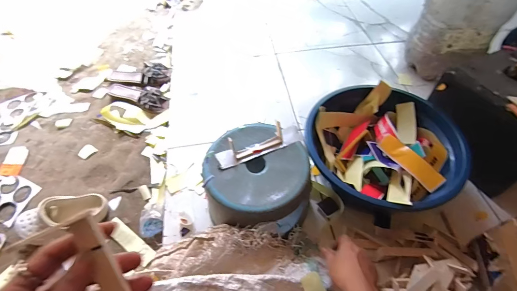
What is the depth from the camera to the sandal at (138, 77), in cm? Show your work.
Edge pixels: (109, 75), (170, 79)
Real size across the line of sight: about 24.9 cm
Apparent size = sqrt((170 - 109)^2 + (79 - 75)^2) = 61 px
Focal length: about 290 px
Distance = focal length * real size / apparent size = 290 * 24.9 / 61 = 118.4 cm
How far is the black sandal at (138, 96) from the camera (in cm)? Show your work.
Edge pixels: (112, 84), (168, 106)
Real size across the line of sight: about 22.9 cm
Apparent size = sqrt((168 - 112)^2 + (106 - 84)^2) = 60 px
Distance = focal length * real size / apparent size = 290 * 22.9 / 60 = 110.7 cm
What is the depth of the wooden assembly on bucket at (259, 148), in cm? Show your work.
Edge pixels: (215, 157), (298, 128)
Real size across the line of sight: about 19.0 cm
Apparent size = sqrt((298 - 215)^2 + (157 - 128)^2) = 88 px
Distance = focal length * real size / apparent size = 290 * 19.0 / 88 = 62.6 cm
